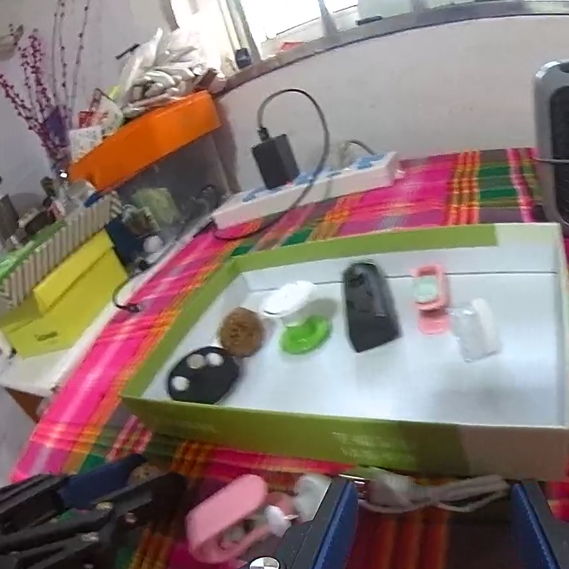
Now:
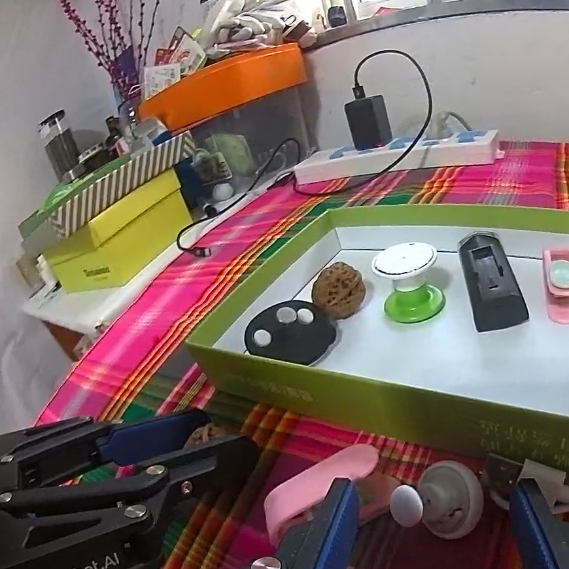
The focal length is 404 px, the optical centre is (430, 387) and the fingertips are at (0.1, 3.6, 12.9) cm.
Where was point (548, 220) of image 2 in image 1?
[420, 238]
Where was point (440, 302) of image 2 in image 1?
[326, 330]
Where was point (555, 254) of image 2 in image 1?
[422, 271]
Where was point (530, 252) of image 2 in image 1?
[405, 271]
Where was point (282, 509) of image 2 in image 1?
[203, 529]
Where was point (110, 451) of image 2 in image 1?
[69, 498]
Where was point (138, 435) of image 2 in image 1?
[90, 481]
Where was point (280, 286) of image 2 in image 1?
[195, 335]
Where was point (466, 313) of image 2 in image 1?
[346, 337]
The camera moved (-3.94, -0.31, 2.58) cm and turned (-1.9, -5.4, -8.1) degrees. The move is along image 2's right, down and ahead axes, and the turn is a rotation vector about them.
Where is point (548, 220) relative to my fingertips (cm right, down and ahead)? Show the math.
Same point in image 1: (420, 238)
Lens distortion: too large to triangulate
Depth by eye: about 20.9 cm
Right of the camera: about 6.7 cm
Down from the camera: about -9.6 cm
Offset = (right, down, depth) - fingertips = (6.7, -9.6, 20.9) - (0.1, 3.6, 12.9) = (6.6, -13.2, 8.0) cm
Would the fingertips close on that exact spot? no
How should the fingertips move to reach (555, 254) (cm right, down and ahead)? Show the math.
Same point in image 1: (422, 271)
Lens distortion: too large to triangulate
Depth by eye: about 19.7 cm
Right of the camera: about 6.6 cm
Down from the camera: about -7.0 cm
Offset = (right, down, depth) - fingertips = (6.6, -7.0, 19.7) - (0.1, 3.6, 12.9) = (6.5, -10.6, 6.8) cm
Would the fingertips close on that exact spot? no
